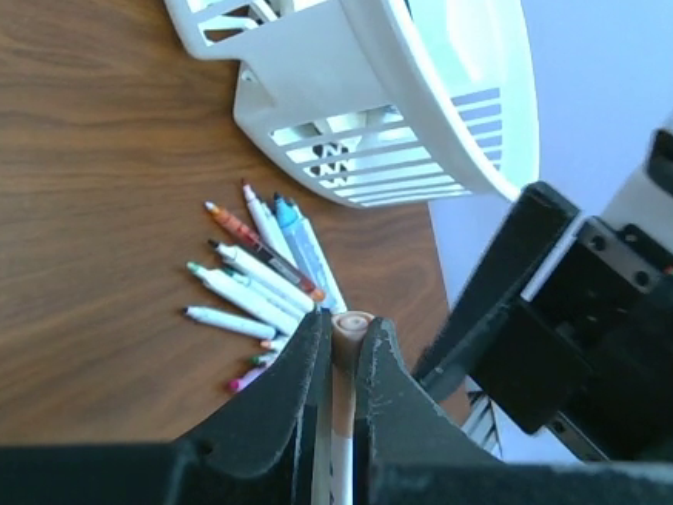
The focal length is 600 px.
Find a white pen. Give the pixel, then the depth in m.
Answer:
[356,321], 0.139 m

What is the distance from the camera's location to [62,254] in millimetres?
301

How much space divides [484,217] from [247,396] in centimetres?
70.9

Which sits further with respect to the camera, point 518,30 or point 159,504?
point 518,30

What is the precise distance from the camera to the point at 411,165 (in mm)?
416

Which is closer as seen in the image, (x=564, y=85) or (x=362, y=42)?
(x=362, y=42)

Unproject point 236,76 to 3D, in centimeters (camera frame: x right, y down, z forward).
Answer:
(-7.3, -13.0, 44.4)

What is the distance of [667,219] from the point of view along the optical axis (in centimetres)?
20.8

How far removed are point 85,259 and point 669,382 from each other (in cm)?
27.0

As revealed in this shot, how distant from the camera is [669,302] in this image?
0.657 feet

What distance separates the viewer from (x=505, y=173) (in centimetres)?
54.9

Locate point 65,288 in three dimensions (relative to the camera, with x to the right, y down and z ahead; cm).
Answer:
(-13.0, 1.7, 30.0)

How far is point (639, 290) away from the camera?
0.211m

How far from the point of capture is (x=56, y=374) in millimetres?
288

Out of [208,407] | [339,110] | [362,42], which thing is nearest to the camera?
[208,407]

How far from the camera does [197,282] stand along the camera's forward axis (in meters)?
0.377

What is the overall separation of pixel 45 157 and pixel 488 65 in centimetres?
48.1

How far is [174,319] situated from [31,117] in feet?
0.429
